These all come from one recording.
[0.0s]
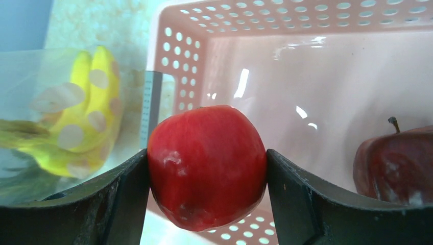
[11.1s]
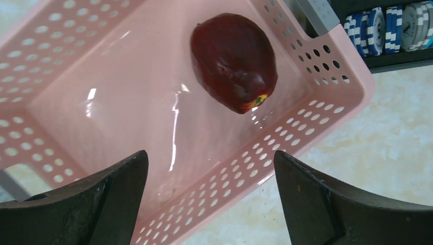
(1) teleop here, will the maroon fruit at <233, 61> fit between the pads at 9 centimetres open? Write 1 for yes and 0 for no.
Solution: 1
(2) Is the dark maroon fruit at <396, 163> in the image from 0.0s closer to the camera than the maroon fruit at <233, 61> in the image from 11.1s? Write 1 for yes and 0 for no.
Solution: 1
